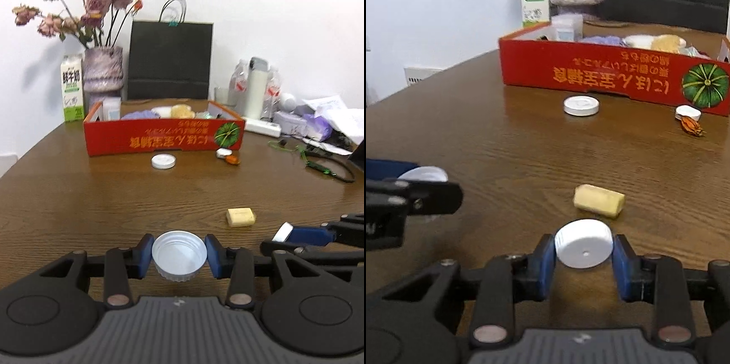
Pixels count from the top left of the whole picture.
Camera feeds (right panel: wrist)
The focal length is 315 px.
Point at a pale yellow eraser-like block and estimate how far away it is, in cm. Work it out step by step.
Location: (599, 200)
Edge pixels: (573, 194), (622, 207)
Apparent size = sqrt((622 - 573)^2 + (207 - 194)^2) = 51 px
Real size ≈ 3.6 cm
Depth = focal length * real size / apparent size = 315 * 3.6 / 51 = 22.2 cm
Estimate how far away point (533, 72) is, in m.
0.427
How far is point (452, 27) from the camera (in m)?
0.979
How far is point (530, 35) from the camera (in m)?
0.493
